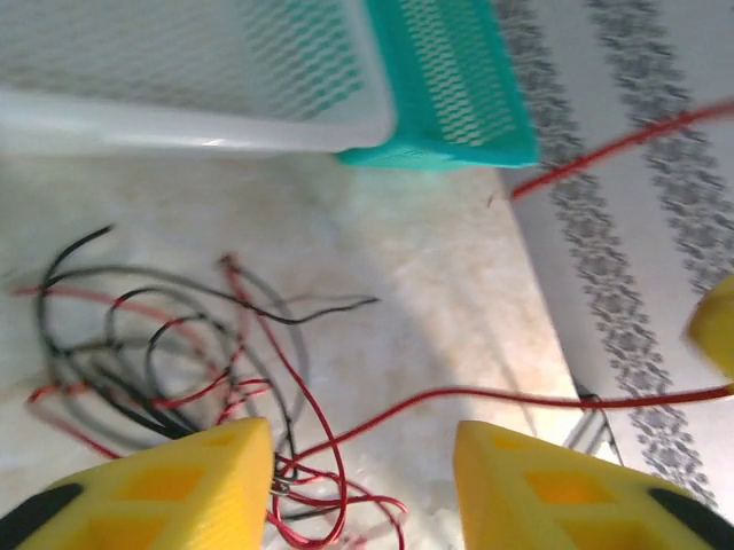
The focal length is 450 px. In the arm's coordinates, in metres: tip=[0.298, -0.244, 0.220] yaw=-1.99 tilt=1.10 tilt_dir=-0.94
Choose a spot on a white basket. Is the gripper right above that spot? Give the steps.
White basket: pixel (103, 75)
Going straight down, the gripper lands at: (80, 463)
Gap right in the image ≈ -0.045 m, ignoring height (the point only appears right of the landing spot because of the viewpoint)
Gap up in the image ≈ 0.226 m
Image right, in the arm's axes = (cos(yaw), sin(yaw)) = (cos(-1.99), sin(-1.99)) = (-0.407, -0.913)
Image up, in the arm's axes = (-sin(yaw), cos(yaw)) = (0.913, -0.407)
Move = gap right · image right + gap up · image up = -0.045 · (-0.407, -0.913) + 0.226 · (0.913, -0.407) = (0.225, -0.051) m
New position = tip + move = (0.298, -0.244) + (0.225, -0.051) = (0.523, -0.295) m
Distance to move = √(0.225² + (-0.051)²) = 0.231 m
Lined up (within 0.02 m)? 0.231 ≥ 0.02, so no
